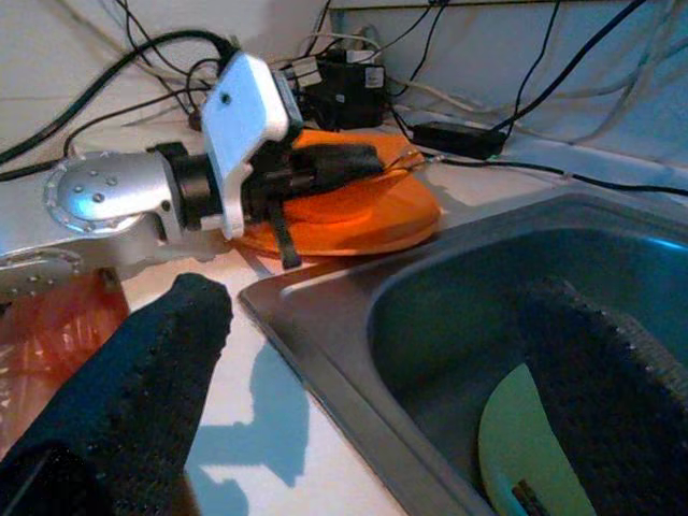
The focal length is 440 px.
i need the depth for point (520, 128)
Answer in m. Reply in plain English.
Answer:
Point (520, 128) has a depth from the camera of 0.596 m.
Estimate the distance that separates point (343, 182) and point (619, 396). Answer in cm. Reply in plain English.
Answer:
Straight-line distance, point (343, 182) to point (619, 396): 26.3 cm.
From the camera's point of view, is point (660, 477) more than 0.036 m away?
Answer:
Yes.
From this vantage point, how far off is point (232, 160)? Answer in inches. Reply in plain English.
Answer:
Looking through the camera, point (232, 160) is about 9.5 in away.
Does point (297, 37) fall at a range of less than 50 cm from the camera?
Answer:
No.
